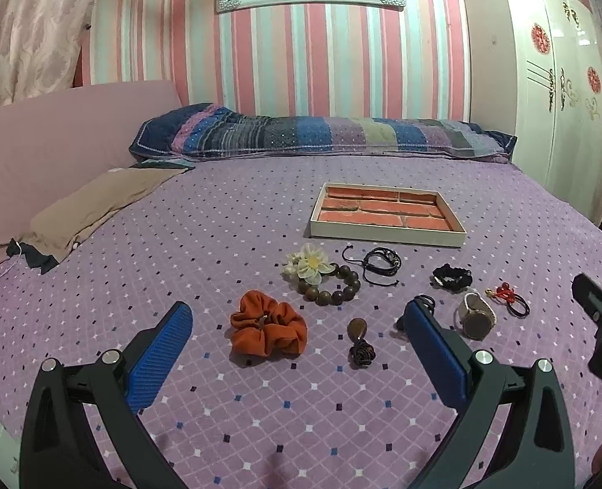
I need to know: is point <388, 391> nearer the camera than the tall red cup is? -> This photo doesn't show any tall red cup.
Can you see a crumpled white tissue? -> no
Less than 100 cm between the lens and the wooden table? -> The camera can't see the wooden table from here.
